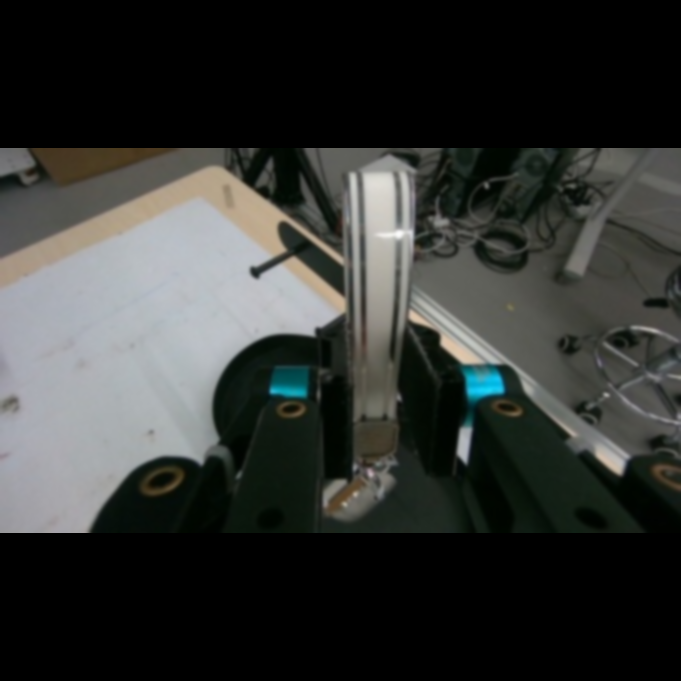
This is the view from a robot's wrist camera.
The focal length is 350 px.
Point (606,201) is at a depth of 1.371 m.
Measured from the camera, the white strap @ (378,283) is 0.094 m away.
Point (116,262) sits 0.474 m from the camera.
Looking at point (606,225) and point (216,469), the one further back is point (606,225).
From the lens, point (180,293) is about 0.449 m away.
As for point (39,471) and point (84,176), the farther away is point (84,176).
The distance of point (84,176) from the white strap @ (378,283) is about 1.992 m.
